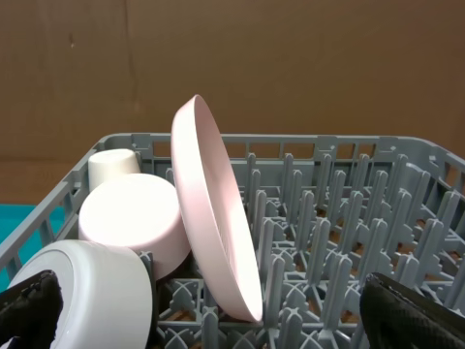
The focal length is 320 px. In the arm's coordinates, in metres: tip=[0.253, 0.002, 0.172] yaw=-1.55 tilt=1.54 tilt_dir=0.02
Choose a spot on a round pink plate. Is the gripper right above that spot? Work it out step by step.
Round pink plate: at (230, 226)
Where the gripper would land: below the image
Offset right in the image ≈ 0.021 m
Offset up in the image ≈ 0.204 m
Image right, in the arm's axes = (cos(yaw), sin(yaw)) = (cos(-1.55), sin(-1.55)) = (0.021, -1.000)
Image up, in the arm's axes = (-sin(yaw), cos(yaw)) = (1.000, 0.021)
Move = offset right × image right + offset up × image up = 0.021 × (0.021, -1.000) + 0.204 × (1.000, 0.021) = (0.204, -0.017) m
New position = tip + move = (0.253, 0.002) + (0.204, -0.017) = (0.457, -0.015) m
Length of the move = √(0.204² + (-0.017)²) = 0.205 m
Lined up (within 0.02 m)? 0.205 ≥ 0.02, so no
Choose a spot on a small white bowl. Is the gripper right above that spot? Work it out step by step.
Small white bowl: at (129, 214)
Where the gripper would land: below the image
Offset right in the image ≈ -0.075 m
Offset up in the image ≈ 0.174 m
Image right, in the arm's axes = (cos(yaw), sin(yaw)) = (cos(-1.55), sin(-1.55)) = (0.021, -1.000)
Image up, in the arm's axes = (-sin(yaw), cos(yaw)) = (1.000, 0.021)
Move = offset right × image right + offset up × image up = -0.075 × (0.021, -1.000) + 0.174 × (1.000, 0.021) = (0.172, 0.079) m
New position = tip + move = (0.253, 0.002) + (0.172, 0.079) = (0.425, 0.081) m
Length of the move = √(0.172² + 0.079²) = 0.189 m
Lined up (within 0.02 m)? 0.189 ≥ 0.02, so no
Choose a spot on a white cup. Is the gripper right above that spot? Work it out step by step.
White cup: at (111, 164)
Where the gripper would land: below the image
Offset right in the image ≈ -0.117 m
Offset up in the image ≈ 0.265 m
Image right, in the arm's axes = (cos(yaw), sin(yaw)) = (cos(-1.55), sin(-1.55)) = (0.021, -1.000)
Image up, in the arm's axes = (-sin(yaw), cos(yaw)) = (1.000, 0.021)
Move = offset right × image right + offset up × image up = -0.117 × (0.021, -1.000) + 0.265 × (1.000, 0.021) = (0.263, 0.123) m
New position = tip + move = (0.253, 0.002) + (0.263, 0.123) = (0.516, 0.125) m
Length of the move = √(0.263² + 0.123²) = 0.290 m
Lined up (within 0.02 m)? 0.290 ≥ 0.02, so no
